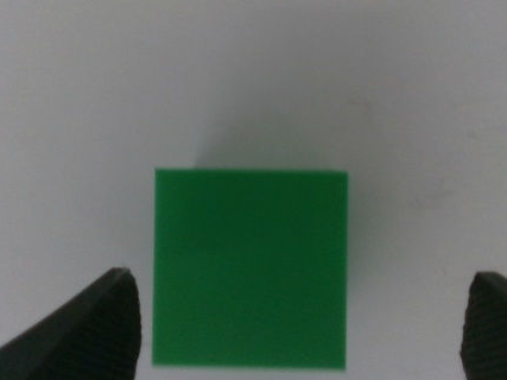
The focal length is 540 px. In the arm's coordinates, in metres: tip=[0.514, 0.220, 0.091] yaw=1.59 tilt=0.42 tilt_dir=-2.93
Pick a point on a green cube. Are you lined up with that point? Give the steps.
Green cube: at (251, 266)
Where the gripper would land: (306, 288)
Gap right in the image ≈ -0.014 m
Gap up in the image ≈ 0.006 m
Image right, in the arm's axes = (cos(yaw), sin(yaw)) = (cos(1.59), sin(1.59)) = (-0.019, 1.000)
Image up, in the arm's axes = (-sin(yaw), cos(yaw)) = (-1.000, -0.019)
Move = gap right × image right + gap up × image up = -0.014 × (-0.019, 1.000) + 0.006 × (-1.000, -0.019) = (-0.006, -0.014) m
New position = tip + move = (0.514, 0.220) + (-0.006, -0.014) = (0.508, 0.206) m
Length of the move = √((-0.006)² + (-0.014)²) = 0.015 m
Lined up (within 0.02 m)? 0.015 < 0.02, so yes
